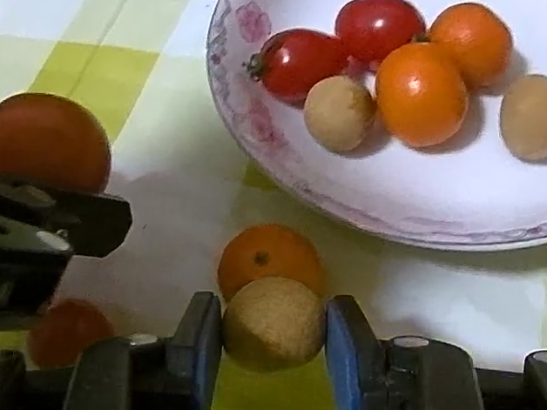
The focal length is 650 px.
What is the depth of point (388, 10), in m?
0.232
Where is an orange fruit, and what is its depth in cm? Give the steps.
Location: (421, 91)
Opposite edges: (397, 48), (443, 141)
Size in pixels = √((443 - 397)² + (141 - 48)²) = 104 px
True size ≈ 3.5 cm
Distance from the camera = focal length · true size / size in pixels = 650 · 3.5 / 104 = 21.9 cm
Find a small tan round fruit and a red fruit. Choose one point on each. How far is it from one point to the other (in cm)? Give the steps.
Small tan round fruit: pixel (275, 323), depth ≈ 13.7 cm
Red fruit: pixel (295, 60), depth ≈ 22.8 cm
Difference in the image plane ≈ 7.1 cm
Depth difference = 22.8 - 13.7 = 9.1 cm
Distance = √(difference in the image plane² + depth difference²) = √(7.1² + 9.1²) = 11.5 cm
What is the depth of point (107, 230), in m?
0.178
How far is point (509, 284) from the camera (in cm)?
20.1
